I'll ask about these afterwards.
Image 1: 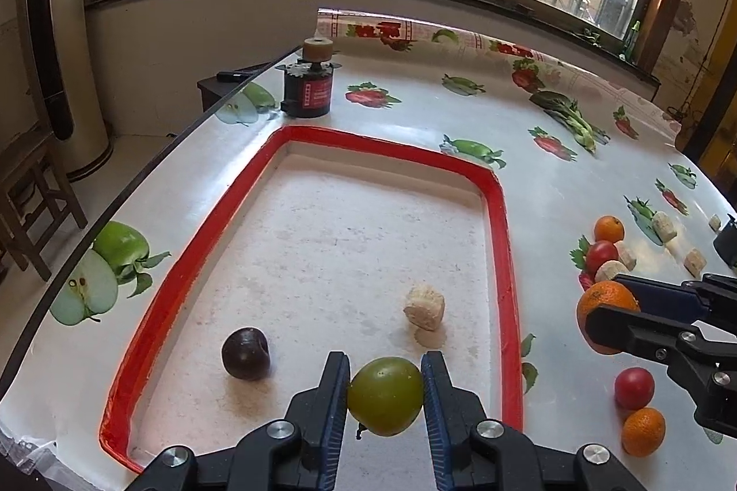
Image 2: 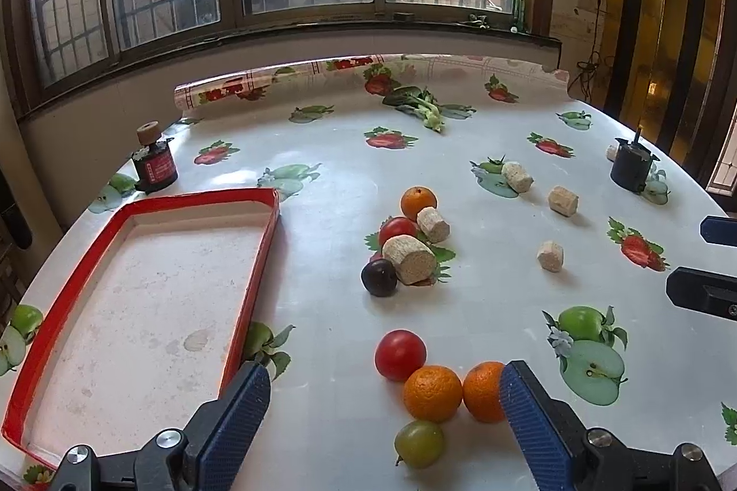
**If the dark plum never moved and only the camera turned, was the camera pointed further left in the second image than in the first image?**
yes

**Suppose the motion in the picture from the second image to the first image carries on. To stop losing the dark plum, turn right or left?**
left

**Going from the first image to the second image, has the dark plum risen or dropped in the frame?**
risen

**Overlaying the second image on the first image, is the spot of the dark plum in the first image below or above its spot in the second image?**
below

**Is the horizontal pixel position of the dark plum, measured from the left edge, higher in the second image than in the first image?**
yes

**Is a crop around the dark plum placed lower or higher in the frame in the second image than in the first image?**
higher

